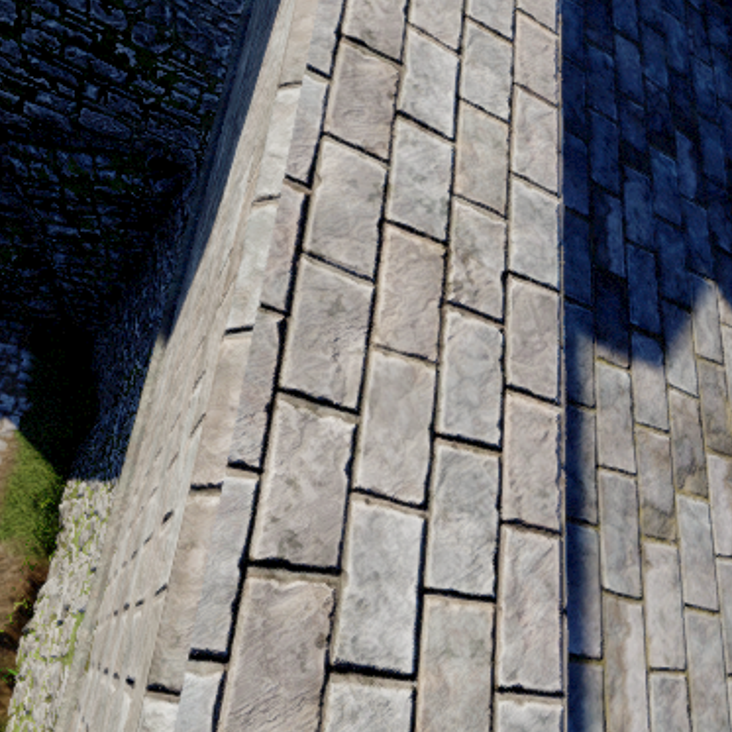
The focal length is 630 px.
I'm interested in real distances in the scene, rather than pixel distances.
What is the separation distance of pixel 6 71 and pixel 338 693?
42.2 ft

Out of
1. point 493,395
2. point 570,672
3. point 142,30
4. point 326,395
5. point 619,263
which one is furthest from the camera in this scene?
point 142,30

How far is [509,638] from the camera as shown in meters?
1.42

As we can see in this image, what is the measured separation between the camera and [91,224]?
13542 millimetres

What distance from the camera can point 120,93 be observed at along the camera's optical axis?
37.3ft

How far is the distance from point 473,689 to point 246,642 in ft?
1.75

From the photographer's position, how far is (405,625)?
132 cm

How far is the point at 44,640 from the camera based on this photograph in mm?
12497

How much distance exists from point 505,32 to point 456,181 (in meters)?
0.76

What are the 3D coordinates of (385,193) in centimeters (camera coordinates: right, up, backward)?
(6, 46, -178)

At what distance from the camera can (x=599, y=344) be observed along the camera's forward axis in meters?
3.50

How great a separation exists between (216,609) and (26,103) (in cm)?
1301

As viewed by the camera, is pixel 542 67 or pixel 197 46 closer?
pixel 542 67

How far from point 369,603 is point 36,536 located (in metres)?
15.8

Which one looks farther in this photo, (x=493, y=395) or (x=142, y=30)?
(x=142, y=30)

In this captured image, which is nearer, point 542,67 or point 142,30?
point 542,67

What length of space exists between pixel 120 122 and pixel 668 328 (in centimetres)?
1096

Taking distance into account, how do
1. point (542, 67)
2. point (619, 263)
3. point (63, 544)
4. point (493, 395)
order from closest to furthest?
point (493, 395) < point (542, 67) < point (619, 263) < point (63, 544)

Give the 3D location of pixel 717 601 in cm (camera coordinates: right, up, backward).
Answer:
(189, -127, -316)

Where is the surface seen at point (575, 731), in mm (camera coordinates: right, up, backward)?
(905, -1572, -2505)

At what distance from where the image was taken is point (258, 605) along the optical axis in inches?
47.7

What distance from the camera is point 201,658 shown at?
1.13m

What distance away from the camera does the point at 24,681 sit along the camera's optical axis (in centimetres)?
1276
